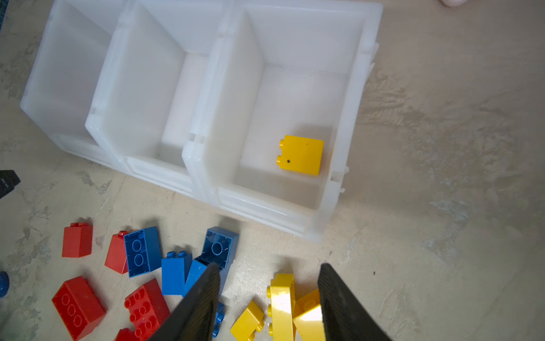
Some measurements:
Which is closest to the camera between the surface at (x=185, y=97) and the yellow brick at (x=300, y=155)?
yellow brick at (x=300, y=155)

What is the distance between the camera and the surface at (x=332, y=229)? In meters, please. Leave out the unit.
0.205

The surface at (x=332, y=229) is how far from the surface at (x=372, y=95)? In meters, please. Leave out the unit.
0.143

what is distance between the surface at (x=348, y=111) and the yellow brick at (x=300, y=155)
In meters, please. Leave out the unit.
0.061

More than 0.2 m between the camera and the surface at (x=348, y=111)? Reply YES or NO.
NO

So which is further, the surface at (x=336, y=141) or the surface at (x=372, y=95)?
surface at (x=372, y=95)

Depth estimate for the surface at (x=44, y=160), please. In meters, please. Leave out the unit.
0.321

